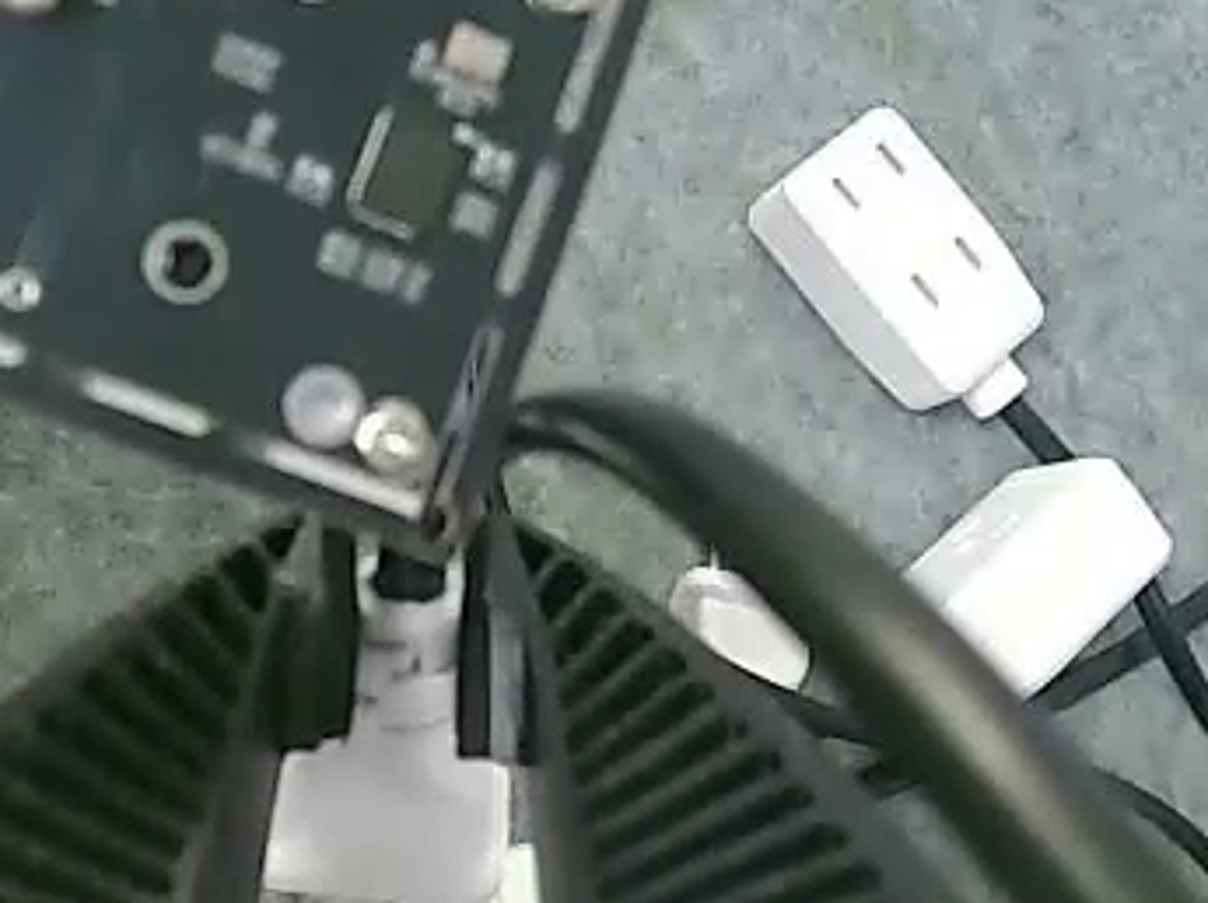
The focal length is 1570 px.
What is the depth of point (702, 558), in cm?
27.0
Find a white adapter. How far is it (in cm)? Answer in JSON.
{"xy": [877, 236], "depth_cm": 27.6}
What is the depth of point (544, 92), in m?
0.096
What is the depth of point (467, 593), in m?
0.122
